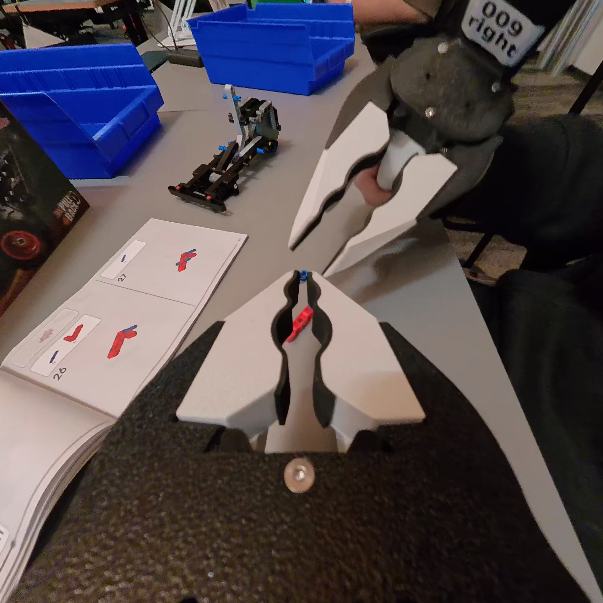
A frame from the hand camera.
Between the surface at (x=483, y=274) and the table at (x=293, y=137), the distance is 106 cm.
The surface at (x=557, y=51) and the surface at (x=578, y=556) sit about 421 cm from each other.
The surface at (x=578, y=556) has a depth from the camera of 13 cm.
